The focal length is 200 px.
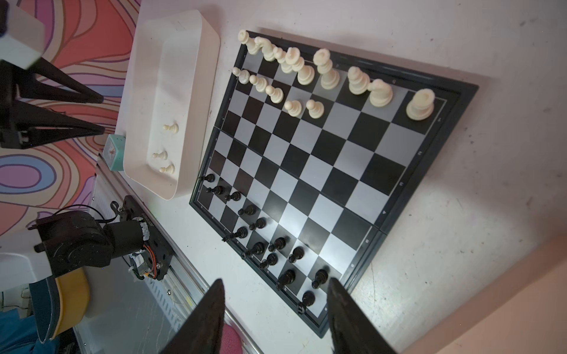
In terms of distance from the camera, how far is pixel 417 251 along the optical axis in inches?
7.09

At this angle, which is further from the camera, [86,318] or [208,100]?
[86,318]

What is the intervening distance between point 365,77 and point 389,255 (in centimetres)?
15.8

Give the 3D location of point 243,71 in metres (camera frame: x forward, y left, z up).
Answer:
(0.252, 0.039, 0.125)

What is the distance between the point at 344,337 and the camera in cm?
7.4

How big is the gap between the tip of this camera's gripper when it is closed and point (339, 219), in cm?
12.1

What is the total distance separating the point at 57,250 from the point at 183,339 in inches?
14.33

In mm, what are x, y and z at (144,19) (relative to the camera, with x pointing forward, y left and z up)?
(438, 287, 326)

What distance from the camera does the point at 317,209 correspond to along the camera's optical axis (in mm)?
208

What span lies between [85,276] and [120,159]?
40.6 cm

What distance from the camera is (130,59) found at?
468 mm

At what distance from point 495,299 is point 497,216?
57mm

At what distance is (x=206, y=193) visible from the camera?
0.300 metres

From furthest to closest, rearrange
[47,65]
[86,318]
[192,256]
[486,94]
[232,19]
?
[86,318]
[192,256]
[232,19]
[47,65]
[486,94]

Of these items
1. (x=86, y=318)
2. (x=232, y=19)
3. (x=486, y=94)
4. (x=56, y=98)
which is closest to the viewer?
(x=486, y=94)

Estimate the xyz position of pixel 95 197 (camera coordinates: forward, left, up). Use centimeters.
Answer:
(57.6, 52.0, -5.8)

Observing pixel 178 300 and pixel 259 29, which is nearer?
pixel 259 29

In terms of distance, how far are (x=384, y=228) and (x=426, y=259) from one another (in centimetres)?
4.7

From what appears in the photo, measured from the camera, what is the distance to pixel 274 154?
0.236 meters

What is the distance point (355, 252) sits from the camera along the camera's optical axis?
0.189 metres

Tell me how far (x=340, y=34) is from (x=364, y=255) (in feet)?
0.709

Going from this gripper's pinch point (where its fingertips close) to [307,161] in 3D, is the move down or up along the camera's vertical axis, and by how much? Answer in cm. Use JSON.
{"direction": "up", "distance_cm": 6.6}

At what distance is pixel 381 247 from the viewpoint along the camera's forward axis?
19.5 centimetres

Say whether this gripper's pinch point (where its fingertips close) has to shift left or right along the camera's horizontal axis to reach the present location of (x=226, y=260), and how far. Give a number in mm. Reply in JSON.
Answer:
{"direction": "left", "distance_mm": 73}

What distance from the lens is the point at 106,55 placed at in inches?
19.27

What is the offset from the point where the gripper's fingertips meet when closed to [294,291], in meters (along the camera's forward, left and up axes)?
(0.128, -0.024, -0.070)

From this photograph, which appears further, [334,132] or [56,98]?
[56,98]
